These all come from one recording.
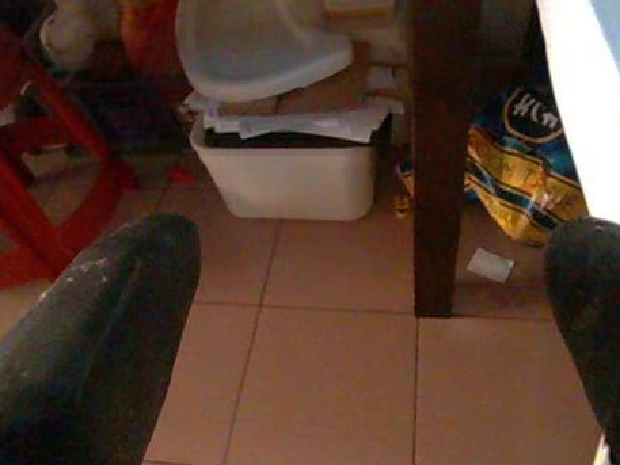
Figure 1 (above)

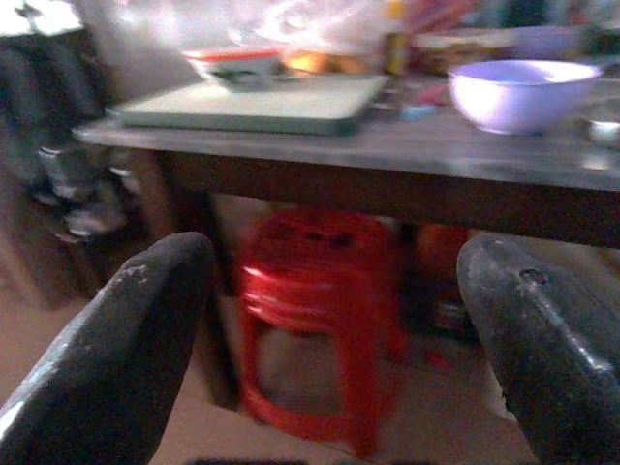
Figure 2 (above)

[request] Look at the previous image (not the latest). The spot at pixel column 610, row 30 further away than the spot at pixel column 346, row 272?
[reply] Nope.
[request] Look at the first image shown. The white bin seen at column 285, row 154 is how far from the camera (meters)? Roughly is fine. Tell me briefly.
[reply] Roughly 0.88 m.
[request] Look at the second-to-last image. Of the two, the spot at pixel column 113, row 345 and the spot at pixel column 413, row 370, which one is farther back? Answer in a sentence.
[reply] I think the spot at pixel column 413, row 370.
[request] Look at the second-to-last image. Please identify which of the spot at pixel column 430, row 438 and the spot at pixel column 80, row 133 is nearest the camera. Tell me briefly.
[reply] Closer: the spot at pixel column 430, row 438
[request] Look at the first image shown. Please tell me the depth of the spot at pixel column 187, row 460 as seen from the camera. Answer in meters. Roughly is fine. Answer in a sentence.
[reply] I'd estimate 0.82 m.
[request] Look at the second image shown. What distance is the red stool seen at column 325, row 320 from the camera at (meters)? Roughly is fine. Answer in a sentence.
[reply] That's 0.63 m.
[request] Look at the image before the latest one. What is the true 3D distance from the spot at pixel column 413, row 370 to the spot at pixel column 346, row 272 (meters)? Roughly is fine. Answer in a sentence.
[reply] It's about 0.20 m.
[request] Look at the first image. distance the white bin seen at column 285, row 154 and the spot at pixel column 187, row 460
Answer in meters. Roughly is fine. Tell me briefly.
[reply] About 0.48 m apart.
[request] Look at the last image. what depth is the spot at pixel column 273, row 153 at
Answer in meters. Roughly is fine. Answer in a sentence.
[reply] It's about 0.43 m away.
